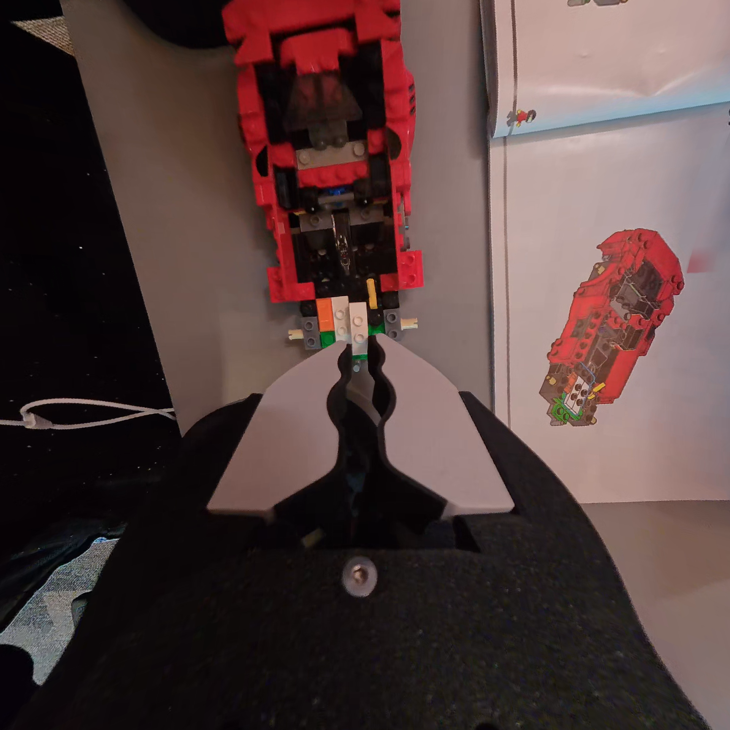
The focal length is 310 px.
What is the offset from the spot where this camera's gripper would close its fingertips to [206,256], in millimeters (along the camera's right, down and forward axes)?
(-82, -47, 17)

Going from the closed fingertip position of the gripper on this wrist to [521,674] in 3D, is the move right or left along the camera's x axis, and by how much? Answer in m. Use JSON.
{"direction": "right", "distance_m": 0.021}

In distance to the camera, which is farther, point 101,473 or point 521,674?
point 101,473

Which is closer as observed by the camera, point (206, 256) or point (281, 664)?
point (281, 664)

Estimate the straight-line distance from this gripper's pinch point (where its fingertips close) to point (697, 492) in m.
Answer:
0.19

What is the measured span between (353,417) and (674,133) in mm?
190

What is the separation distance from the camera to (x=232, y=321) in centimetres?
16.7

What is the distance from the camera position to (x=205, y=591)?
4.8cm

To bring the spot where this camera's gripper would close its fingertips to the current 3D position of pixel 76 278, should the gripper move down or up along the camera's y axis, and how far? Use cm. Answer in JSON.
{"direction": "up", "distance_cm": 3.7}

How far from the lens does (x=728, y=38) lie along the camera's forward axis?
11.8cm

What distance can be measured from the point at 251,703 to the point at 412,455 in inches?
1.93

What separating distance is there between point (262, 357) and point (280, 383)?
0.08m

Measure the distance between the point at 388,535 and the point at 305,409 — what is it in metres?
0.11

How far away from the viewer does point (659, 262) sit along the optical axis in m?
0.14

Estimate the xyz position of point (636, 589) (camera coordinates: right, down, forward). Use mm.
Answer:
(157, 130, 177)

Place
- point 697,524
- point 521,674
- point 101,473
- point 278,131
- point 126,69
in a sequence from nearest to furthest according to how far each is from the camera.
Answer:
point 521,674
point 278,131
point 126,69
point 697,524
point 101,473

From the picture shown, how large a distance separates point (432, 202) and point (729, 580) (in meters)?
0.26

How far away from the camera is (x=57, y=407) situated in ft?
0.56

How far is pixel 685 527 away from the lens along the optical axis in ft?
0.55

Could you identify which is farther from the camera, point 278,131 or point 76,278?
point 76,278

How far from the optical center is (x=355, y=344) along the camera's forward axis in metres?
0.15

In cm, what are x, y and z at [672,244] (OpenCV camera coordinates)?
(14.0, -5.5, 14.0)

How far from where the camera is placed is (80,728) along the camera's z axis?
0.04m

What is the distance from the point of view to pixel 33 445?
0.17 metres

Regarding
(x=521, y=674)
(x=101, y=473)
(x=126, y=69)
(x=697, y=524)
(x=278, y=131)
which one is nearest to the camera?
(x=521, y=674)

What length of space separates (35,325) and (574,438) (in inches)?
11.22

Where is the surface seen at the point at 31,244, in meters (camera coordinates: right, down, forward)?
(-0.168, -0.061, 0.154)
